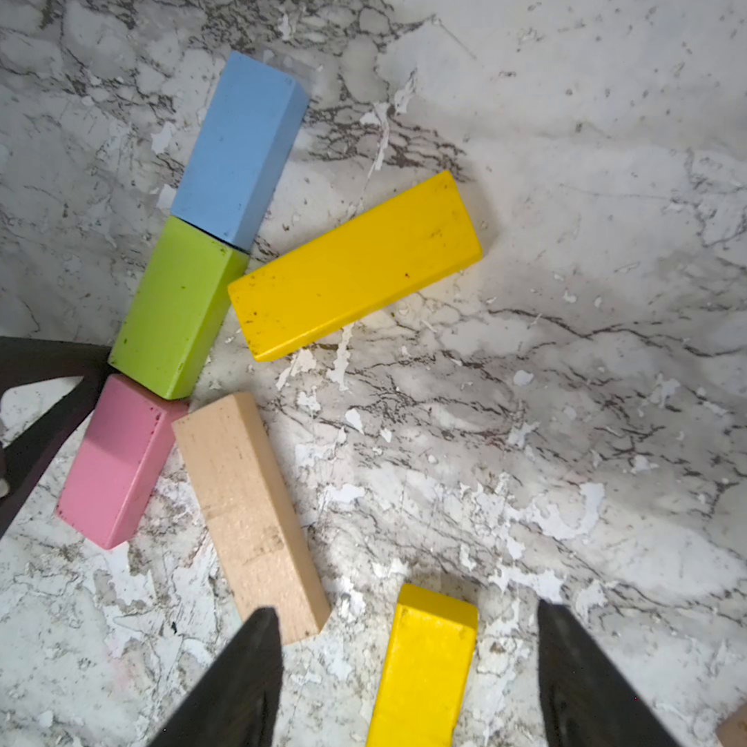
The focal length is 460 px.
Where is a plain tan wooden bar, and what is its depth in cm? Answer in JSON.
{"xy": [225, 449], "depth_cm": 17.7}
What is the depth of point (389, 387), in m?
0.181
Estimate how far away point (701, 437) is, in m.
0.162
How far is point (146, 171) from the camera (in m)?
0.193
